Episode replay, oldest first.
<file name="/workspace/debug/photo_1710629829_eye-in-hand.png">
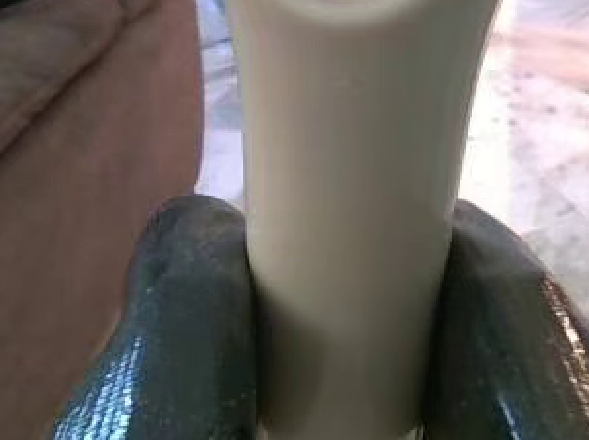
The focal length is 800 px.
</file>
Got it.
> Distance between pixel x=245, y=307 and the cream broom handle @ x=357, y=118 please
2.3 cm
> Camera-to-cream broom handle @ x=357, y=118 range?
6.6 cm
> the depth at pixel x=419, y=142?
7.0 cm
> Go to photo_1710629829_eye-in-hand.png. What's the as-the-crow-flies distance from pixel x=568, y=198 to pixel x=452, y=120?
139.5 cm
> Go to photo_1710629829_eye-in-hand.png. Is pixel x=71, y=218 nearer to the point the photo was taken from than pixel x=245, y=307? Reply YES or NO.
NO
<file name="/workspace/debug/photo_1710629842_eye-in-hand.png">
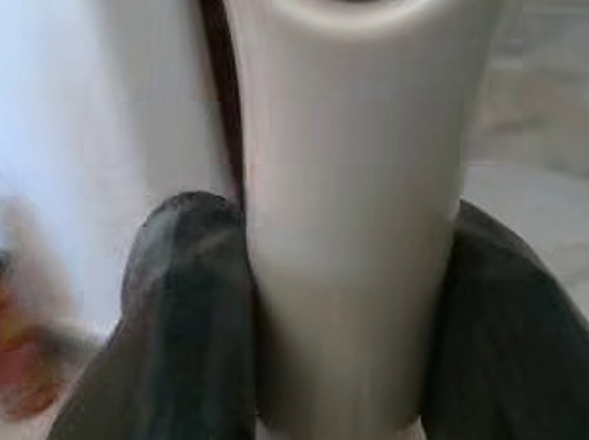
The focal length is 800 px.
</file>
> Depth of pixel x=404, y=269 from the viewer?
7.5 cm
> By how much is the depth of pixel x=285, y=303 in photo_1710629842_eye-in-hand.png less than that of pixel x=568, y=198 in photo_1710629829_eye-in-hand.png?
131.1 cm
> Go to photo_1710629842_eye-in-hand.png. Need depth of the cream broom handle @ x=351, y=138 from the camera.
6.6 cm
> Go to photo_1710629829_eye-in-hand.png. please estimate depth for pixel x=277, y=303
8.1 cm
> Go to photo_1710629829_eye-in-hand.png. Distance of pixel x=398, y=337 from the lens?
8.0 cm
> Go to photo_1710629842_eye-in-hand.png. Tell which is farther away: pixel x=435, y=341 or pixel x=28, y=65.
Pixel x=28, y=65
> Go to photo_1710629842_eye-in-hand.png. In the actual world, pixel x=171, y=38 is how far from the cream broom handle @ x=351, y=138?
83.6 cm
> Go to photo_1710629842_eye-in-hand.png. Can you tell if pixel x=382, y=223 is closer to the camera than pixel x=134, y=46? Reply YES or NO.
YES
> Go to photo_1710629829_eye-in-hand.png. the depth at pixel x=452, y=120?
7.2 cm
